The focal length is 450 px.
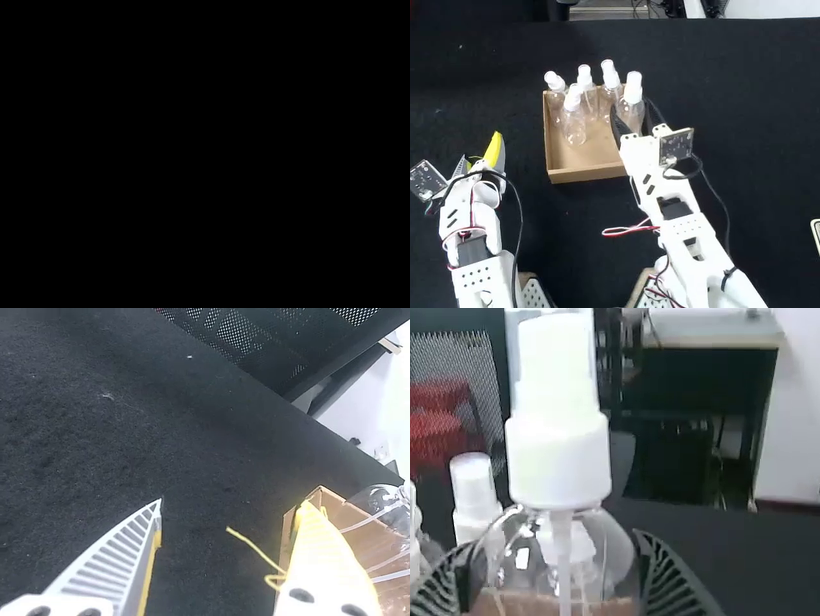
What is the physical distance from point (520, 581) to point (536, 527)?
1.4cm

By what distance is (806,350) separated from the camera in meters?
1.599

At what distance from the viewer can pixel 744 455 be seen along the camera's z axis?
1766 millimetres

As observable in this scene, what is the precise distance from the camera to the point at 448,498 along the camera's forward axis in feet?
1.370

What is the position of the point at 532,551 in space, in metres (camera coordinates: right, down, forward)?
(-0.020, 0.022, 0.108)

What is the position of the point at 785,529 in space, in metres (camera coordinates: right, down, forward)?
(0.139, 0.056, 0.385)

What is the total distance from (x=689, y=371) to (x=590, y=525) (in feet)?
5.308

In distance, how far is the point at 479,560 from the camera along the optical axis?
0.370 feet

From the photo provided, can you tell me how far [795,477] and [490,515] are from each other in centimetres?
171.5

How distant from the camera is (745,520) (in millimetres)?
399

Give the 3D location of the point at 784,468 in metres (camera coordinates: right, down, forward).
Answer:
(0.630, 0.025, 1.758)

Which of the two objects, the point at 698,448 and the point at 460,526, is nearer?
the point at 460,526

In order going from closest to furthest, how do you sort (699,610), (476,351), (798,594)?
(699,610) → (798,594) → (476,351)

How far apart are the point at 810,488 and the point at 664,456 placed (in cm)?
55.0

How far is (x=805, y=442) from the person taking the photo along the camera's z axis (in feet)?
5.557

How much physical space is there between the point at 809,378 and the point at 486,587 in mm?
1684

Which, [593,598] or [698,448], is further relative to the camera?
[698,448]

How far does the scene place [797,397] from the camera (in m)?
1.652

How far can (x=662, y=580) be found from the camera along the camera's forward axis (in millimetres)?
108

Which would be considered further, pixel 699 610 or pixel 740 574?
pixel 740 574

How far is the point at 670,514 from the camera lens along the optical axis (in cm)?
41.0

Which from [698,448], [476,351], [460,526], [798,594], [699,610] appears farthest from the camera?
[698,448]

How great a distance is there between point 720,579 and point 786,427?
1.483 m
